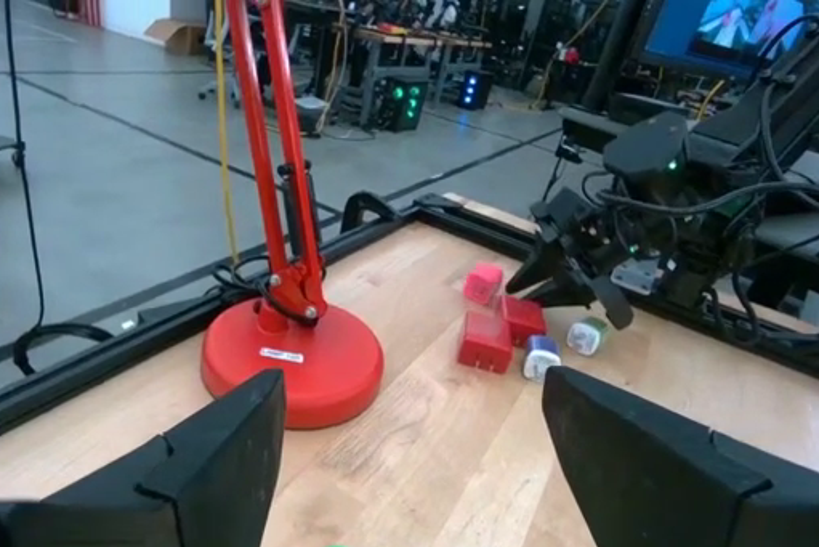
Q1. The red plug block at column 486, row 350, relative to the gripper: left side or right side?
A1. Right

Q2. Tell me the along-axis distance from the gripper's tips to the red plug block at column 486, row 350.
A2. 32.6 cm

